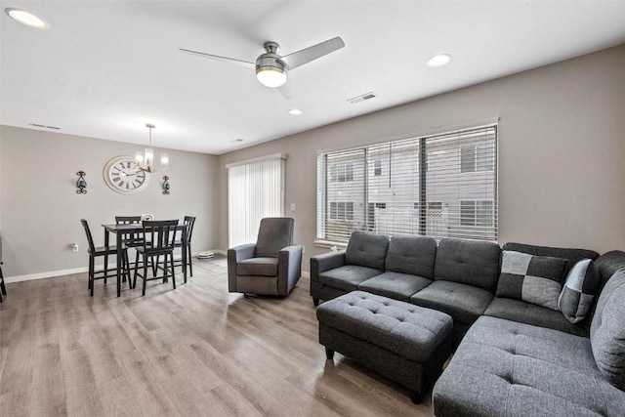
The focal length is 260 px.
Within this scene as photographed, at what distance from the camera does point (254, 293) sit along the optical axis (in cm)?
335

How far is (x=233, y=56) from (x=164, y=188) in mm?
4277

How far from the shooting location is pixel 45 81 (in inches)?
99.6

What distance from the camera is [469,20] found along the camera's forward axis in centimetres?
171

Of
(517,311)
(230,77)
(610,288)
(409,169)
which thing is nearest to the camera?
(610,288)

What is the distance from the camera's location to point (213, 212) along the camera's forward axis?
21.0 feet

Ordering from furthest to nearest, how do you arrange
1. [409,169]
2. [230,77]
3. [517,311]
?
[409,169] → [230,77] → [517,311]

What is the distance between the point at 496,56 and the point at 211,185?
5.81 metres

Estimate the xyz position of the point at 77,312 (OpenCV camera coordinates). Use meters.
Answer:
(-2.65, 1.18, 2.92)

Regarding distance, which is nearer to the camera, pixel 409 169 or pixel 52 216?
pixel 409 169

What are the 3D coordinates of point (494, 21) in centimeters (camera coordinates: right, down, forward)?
(121, -124, 172)

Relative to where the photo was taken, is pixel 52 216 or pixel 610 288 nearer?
pixel 610 288

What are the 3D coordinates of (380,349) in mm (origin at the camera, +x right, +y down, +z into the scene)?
(453, 938, 1729)

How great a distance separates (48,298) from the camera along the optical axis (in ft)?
11.0

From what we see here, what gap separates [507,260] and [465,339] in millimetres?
1020

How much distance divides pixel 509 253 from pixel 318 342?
1785 millimetres

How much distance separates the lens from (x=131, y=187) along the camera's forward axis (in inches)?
201

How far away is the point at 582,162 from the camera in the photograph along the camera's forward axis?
2131 millimetres

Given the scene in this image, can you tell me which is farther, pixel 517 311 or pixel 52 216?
pixel 52 216

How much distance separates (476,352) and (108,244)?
520cm

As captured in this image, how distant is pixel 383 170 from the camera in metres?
3.42

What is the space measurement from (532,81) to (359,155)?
1910 millimetres

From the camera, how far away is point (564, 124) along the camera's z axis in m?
2.20
